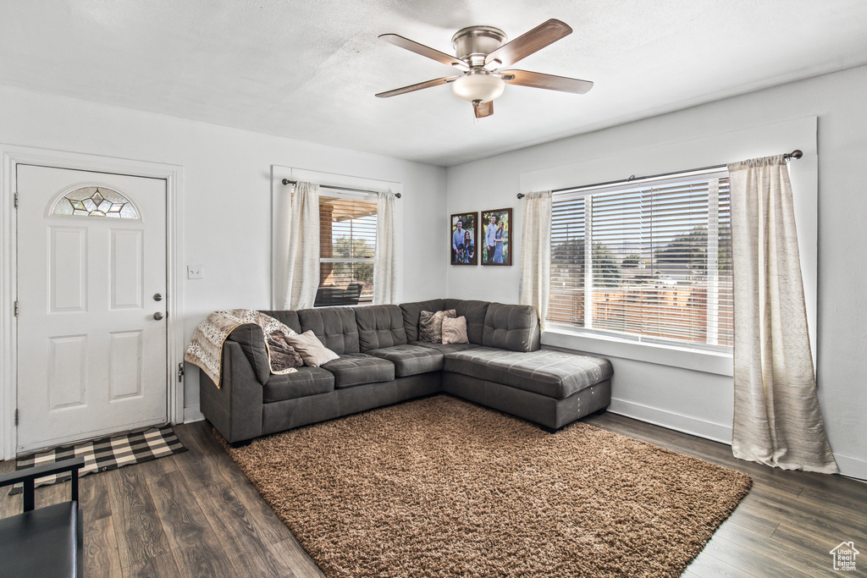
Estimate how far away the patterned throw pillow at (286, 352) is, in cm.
359.0
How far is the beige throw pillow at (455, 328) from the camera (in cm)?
477.7
